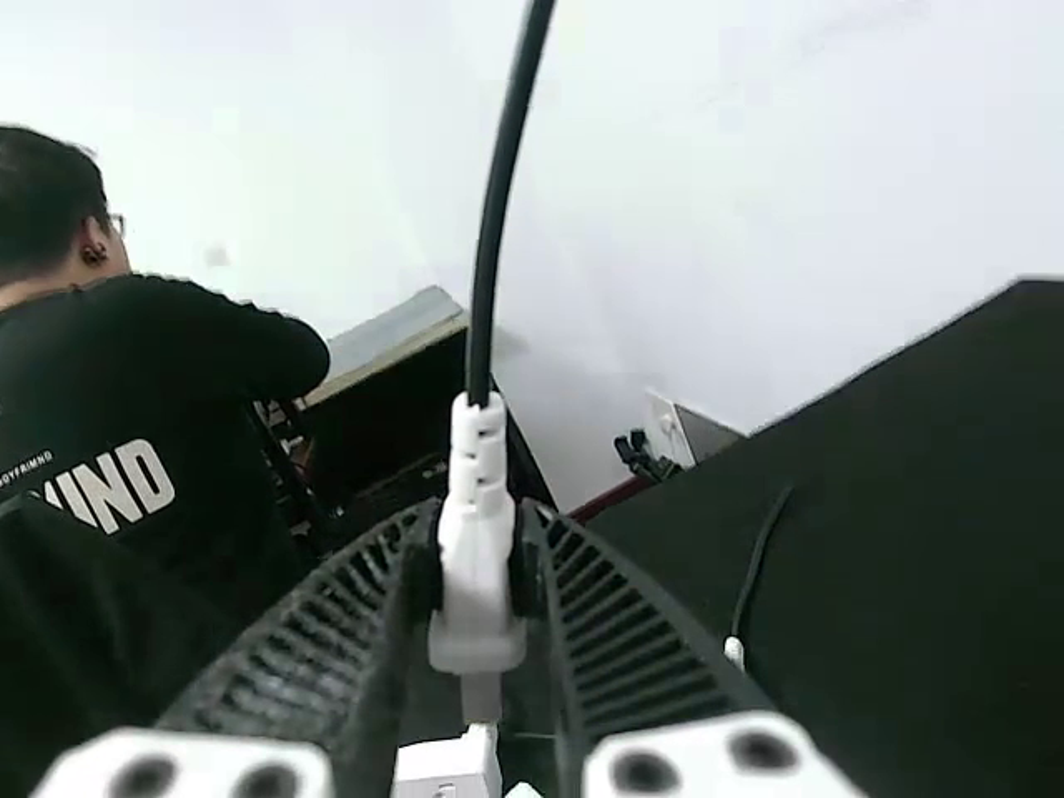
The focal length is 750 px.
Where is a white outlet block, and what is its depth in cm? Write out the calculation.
Pixel: (662, 424)
Opposite edges: (648, 389), (675, 461)
Size in pixels = √((675 - 648)² + (461 - 389)²) = 77 px
True size ≈ 14.5 cm
Depth = focal length × true size / size in pixels = 750 × 14.5 / 77 = 141.2 cm
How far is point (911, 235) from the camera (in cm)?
64.6
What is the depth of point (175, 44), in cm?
136.9
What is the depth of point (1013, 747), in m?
0.247
